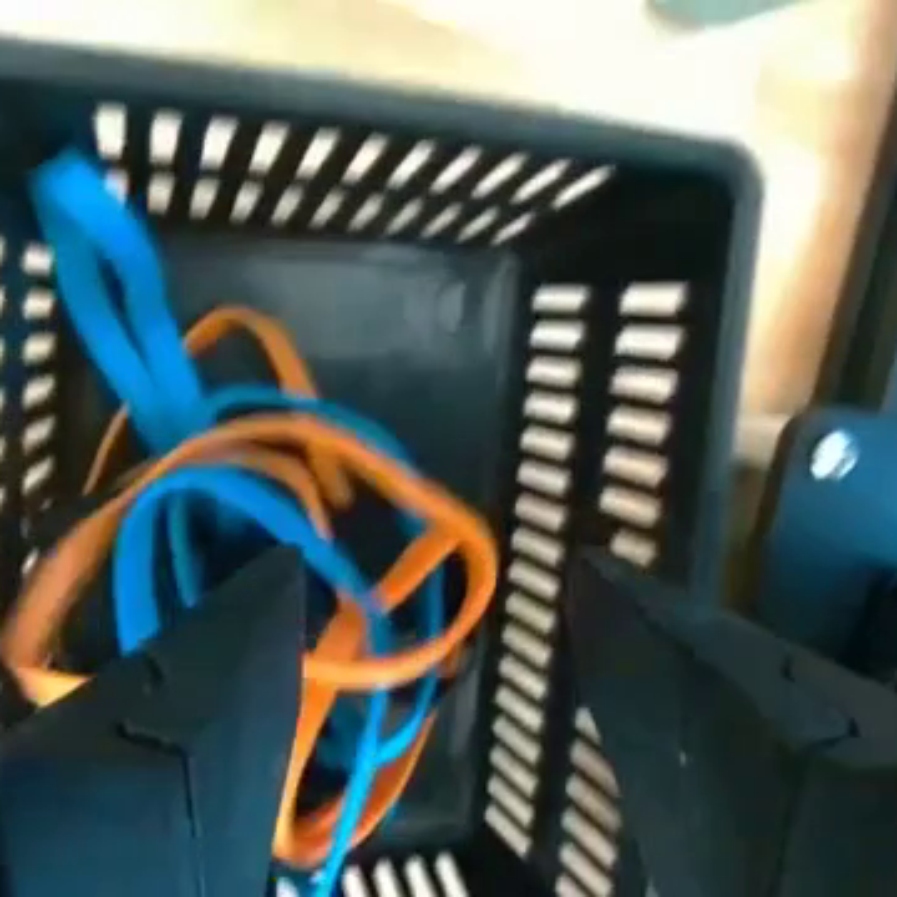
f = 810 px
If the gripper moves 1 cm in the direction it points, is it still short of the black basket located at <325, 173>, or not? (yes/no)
yes
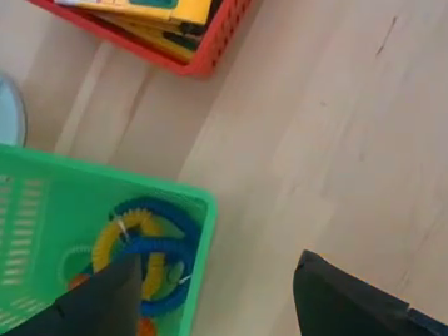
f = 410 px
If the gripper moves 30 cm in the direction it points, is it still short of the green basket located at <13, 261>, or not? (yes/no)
no
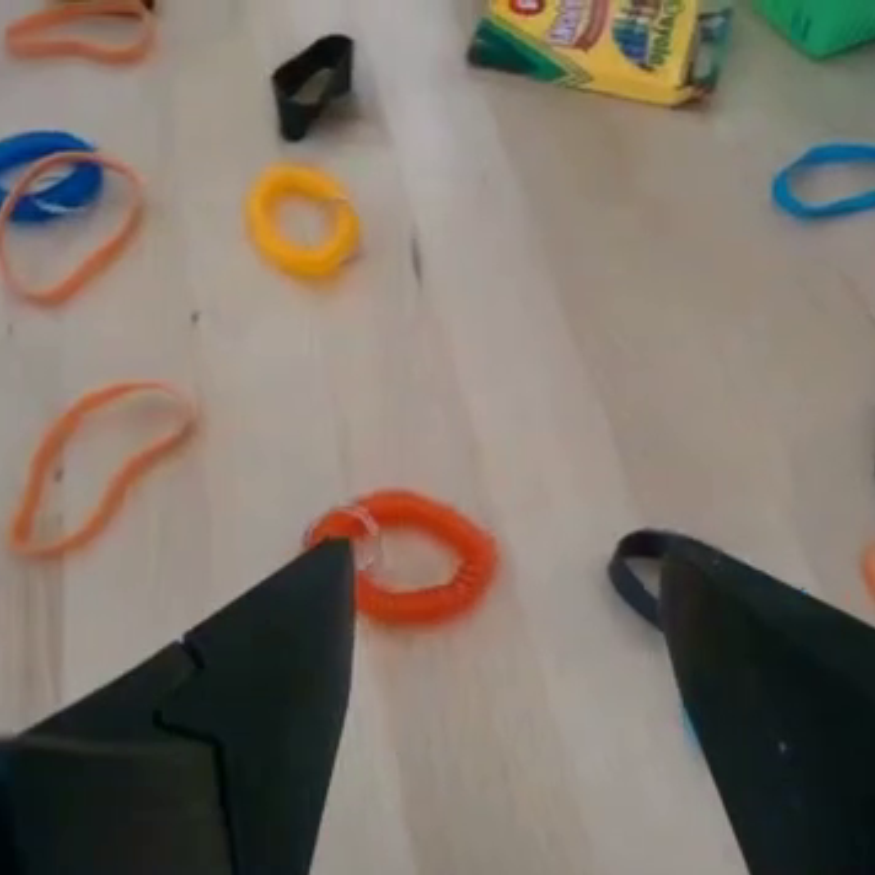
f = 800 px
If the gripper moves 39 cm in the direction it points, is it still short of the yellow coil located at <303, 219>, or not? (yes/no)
no
